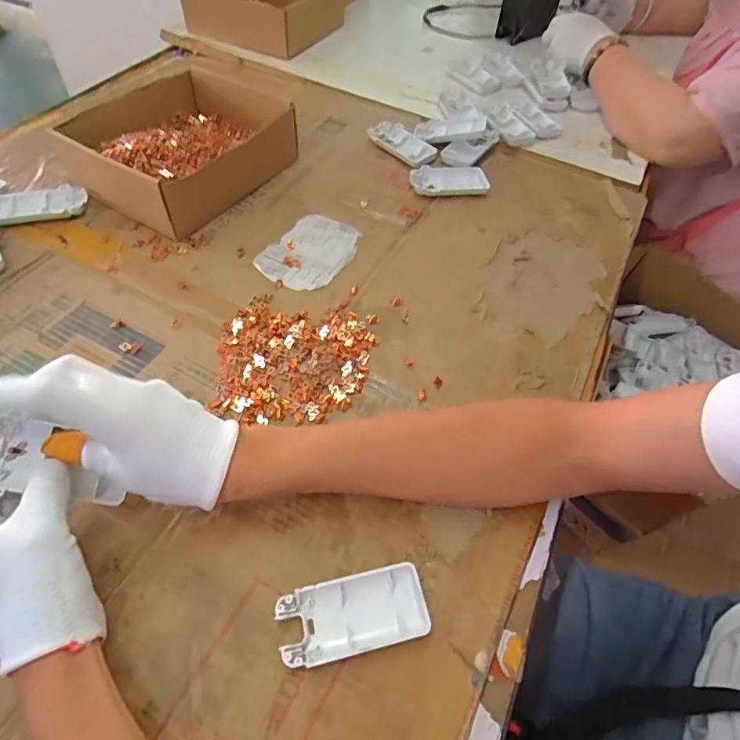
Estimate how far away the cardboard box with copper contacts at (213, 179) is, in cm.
59.3
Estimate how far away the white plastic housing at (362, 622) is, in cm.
32.9
